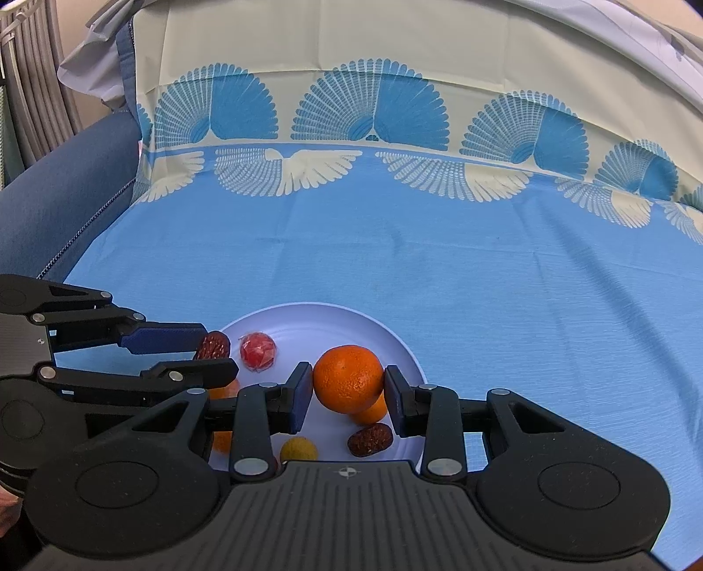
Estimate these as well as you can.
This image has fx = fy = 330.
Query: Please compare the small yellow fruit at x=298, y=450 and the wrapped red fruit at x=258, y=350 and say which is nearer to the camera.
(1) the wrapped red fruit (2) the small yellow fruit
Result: 2
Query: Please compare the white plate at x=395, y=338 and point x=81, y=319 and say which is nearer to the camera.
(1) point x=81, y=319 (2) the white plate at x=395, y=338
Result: 1
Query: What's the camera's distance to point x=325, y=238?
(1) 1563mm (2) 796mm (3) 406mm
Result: 3
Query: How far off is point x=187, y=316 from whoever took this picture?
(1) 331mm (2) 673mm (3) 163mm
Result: 1
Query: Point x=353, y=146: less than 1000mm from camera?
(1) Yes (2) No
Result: 1
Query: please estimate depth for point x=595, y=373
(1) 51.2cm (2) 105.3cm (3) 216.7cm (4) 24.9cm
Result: 4
